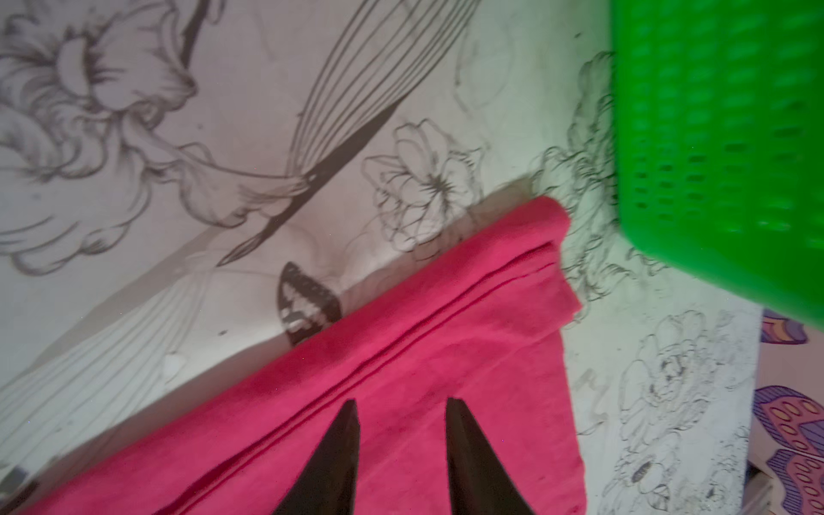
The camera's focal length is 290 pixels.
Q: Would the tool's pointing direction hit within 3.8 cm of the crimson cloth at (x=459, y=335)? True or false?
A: true
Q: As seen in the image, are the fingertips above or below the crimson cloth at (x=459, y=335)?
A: below
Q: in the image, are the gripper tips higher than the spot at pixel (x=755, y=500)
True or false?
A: true
